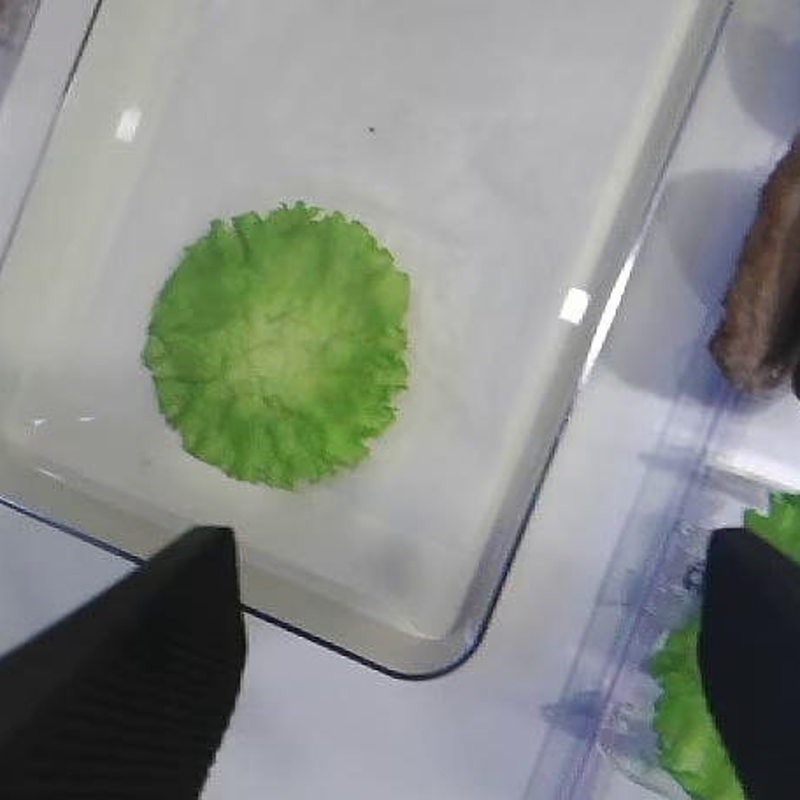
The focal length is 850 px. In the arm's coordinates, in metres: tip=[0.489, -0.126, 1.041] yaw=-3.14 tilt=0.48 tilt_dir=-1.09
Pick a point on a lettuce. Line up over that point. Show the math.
Lettuce: at (276, 341)
Spot straight below the gripper: (604, 482)
Gap right in the image ~ -0.132 m
Gap up in the image ~ 0.056 m
Image right, in the arm's axes = (cos(yaw), sin(yaw)) = (cos(-3.14), sin(-3.14)) = (-1.000, -0.002)
Image up, in the arm's axes = (-sin(yaw), cos(yaw)) = (0.002, -1.000)
Move = gap right * image right + gap up * image up = -0.132 * (-1.000, -0.002) + 0.056 * (0.002, -1.000) = (0.132, -0.056) m
Goal = tip + move = (0.489, -0.126) + (0.132, -0.056) = (0.621, -0.182) m
Length of the move = sqrt(0.132**2 + (-0.056)**2) = 0.143 m
Already lined up (within 0.02 m)? 0.143 >= 0.02, so no
